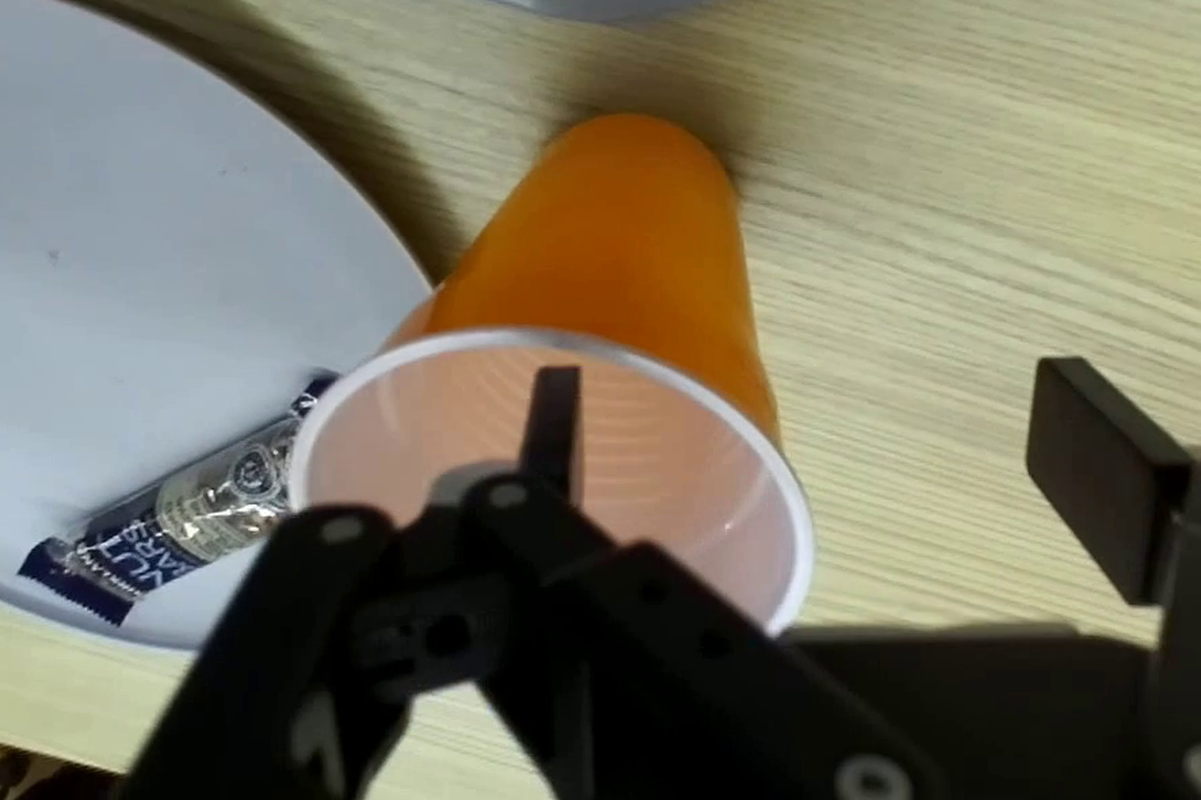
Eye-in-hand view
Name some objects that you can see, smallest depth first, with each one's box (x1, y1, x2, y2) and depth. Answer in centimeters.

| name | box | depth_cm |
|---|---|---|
| orange plastic cup | [289, 115, 813, 631] | 17.6 |
| nut bar wrapper | [19, 376, 336, 625] | 32.7 |

